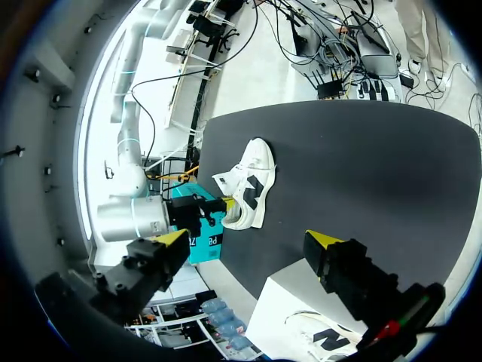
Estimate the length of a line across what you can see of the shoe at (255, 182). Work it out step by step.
True span ≈ 15.5 cm
Edges: (221, 190), (274, 179)
Apparent span = √((274 - 221)² + (190 - 179)²) = 54 px
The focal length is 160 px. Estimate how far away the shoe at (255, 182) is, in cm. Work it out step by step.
Distance = focal length · true span / apparent span = 160 · 15.5 / 54 = 45.9 cm
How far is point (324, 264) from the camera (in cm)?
7.1
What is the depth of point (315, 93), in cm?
112.4
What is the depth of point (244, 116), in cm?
60.2
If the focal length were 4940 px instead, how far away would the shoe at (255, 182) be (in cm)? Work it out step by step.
Distance = focal length · true span / apparent span = 4940 · 15.5 / 54 = 1418.0 cm
